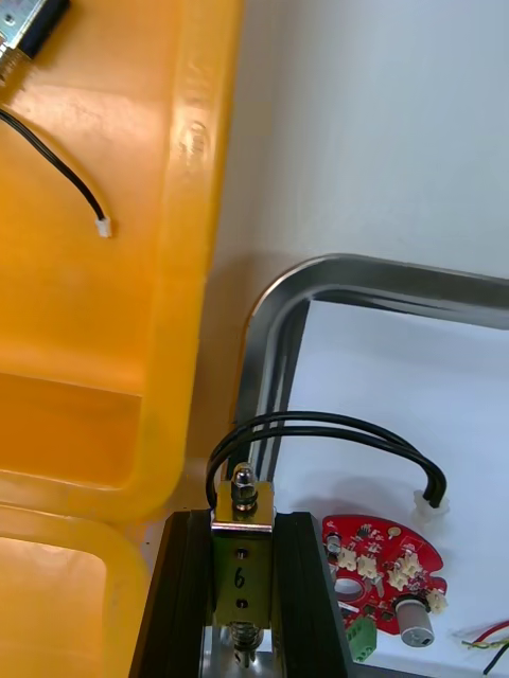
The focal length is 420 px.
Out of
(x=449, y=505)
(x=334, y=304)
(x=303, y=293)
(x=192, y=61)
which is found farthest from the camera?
(x=449, y=505)

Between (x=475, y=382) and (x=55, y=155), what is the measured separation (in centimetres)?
21.8

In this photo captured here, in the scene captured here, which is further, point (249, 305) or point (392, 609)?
point (392, 609)

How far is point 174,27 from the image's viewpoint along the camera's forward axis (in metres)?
0.167

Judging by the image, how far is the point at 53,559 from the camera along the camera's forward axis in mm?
232

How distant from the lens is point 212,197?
12.1 centimetres

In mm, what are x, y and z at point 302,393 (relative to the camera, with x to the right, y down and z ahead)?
(28, 31, 201)

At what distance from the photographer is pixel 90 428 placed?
177mm

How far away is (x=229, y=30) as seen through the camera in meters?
0.110

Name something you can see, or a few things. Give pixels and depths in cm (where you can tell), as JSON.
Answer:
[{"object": "round red circuit board", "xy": [378, 572], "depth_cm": 21.1}, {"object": "black cable", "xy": [64, 171]}]

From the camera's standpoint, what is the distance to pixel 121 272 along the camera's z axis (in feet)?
0.632

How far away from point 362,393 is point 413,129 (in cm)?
11.9

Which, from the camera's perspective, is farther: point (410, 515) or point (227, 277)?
point (410, 515)

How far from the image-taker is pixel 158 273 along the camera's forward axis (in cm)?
12.6

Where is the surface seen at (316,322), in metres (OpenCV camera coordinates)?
(0.033, -0.003, 0.192)

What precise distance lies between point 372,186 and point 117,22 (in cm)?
12.5

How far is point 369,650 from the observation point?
21.6cm

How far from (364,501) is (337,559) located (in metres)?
0.031
